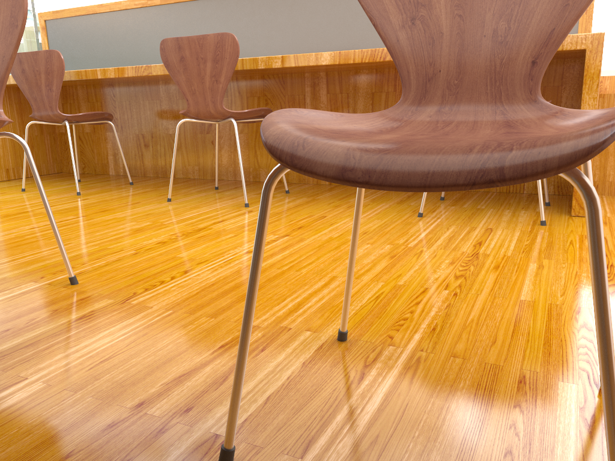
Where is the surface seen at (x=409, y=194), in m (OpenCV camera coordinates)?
(0.46, -0.16, 2.38)

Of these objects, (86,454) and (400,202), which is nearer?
(86,454)

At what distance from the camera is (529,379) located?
2.59ft

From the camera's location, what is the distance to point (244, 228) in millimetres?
1804

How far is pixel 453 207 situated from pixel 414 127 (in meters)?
1.42

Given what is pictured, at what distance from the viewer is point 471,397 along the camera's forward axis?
745 millimetres

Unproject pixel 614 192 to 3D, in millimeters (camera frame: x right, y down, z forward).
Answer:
(1280, -156, 2219)

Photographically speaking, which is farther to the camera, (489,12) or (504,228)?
(504,228)

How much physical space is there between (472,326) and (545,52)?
0.51 metres

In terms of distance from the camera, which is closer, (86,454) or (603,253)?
(603,253)

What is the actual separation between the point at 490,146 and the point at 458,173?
47 mm

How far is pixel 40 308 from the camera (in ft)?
3.70

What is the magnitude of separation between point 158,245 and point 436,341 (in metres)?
0.98

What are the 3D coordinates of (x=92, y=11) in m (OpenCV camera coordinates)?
(-1.30, -1.33, 3.22)

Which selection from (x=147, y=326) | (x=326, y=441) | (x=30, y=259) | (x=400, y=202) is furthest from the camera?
(x=400, y=202)

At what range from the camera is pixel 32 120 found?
336 centimetres

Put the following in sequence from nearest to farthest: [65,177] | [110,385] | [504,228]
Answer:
[110,385] < [504,228] < [65,177]

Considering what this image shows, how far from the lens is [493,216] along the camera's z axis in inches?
74.3

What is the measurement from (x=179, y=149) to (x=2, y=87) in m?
1.94

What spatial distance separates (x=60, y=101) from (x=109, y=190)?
1.11 m

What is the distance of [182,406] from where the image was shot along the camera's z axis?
0.74 meters

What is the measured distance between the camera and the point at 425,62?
0.74 metres

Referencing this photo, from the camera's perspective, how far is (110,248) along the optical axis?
160 centimetres
